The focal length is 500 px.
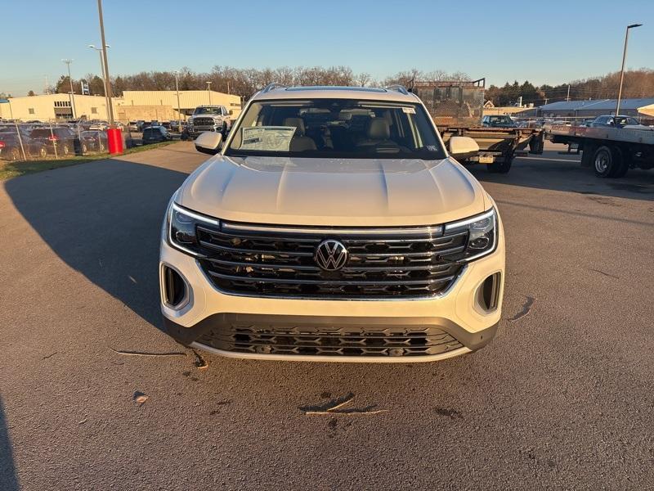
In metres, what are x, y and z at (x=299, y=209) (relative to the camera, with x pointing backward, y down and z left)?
(-2.75, -0.19, 0.15)

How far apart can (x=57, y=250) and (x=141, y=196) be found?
4.13 meters

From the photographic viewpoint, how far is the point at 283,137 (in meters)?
4.32

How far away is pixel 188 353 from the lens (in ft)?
11.8

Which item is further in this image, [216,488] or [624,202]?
[624,202]

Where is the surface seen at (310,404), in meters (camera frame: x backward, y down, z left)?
(-3.04, 0.96, 0.10)

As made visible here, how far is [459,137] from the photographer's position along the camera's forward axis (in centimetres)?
465

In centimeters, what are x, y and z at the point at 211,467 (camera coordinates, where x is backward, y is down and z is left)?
(-250, 110, 58)

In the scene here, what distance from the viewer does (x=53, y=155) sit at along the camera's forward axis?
21703 millimetres

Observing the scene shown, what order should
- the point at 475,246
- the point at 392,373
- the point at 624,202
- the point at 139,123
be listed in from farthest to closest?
the point at 139,123 → the point at 624,202 → the point at 392,373 → the point at 475,246

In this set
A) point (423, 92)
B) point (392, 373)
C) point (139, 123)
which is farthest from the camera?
point (139, 123)

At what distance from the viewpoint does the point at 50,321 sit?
4195 mm

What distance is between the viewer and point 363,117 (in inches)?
182

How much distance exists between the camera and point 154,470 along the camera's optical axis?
247 centimetres

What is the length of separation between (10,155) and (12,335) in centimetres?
2003

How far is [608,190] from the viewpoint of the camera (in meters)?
11.7

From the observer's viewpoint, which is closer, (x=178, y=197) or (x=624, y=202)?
(x=178, y=197)

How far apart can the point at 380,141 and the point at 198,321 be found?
92.9 inches

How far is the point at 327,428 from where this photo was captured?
282 centimetres

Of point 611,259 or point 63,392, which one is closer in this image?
point 63,392

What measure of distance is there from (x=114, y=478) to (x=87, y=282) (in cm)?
315

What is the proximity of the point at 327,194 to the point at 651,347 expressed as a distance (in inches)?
110

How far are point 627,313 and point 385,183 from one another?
9.28 feet
